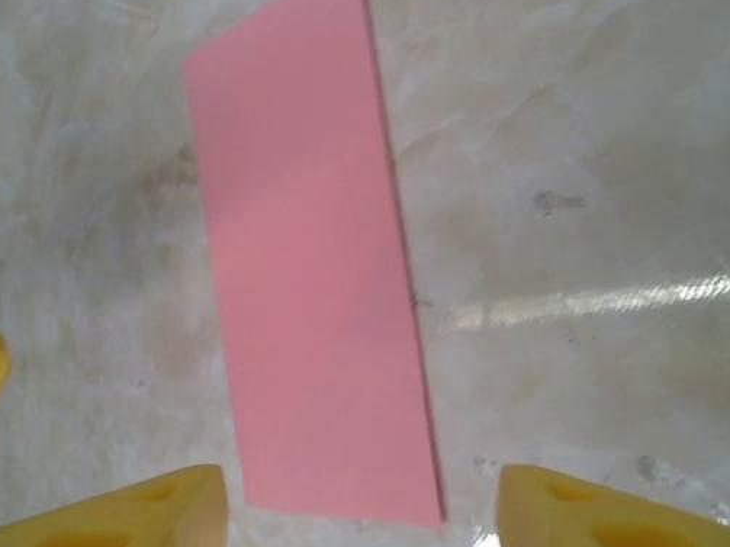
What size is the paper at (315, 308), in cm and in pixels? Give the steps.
Actual size ≈ 19.7 cm
Endpoints: (272, 4), (346, 517)
Size in the image = √((346 - 272)² + (517 - 4)²) = 518 px
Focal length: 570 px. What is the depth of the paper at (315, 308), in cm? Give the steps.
Distance from the camera = focal length · actual size / size in the image = 570 · 19.7 / 518 = 21.7 cm
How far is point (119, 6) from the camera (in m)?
0.30
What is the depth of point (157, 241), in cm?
28.1
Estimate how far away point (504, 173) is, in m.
0.16
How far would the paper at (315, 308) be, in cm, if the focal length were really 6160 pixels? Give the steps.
Distance from the camera = focal length · actual size / size in the image = 6160 · 19.7 / 518 = 234.3 cm
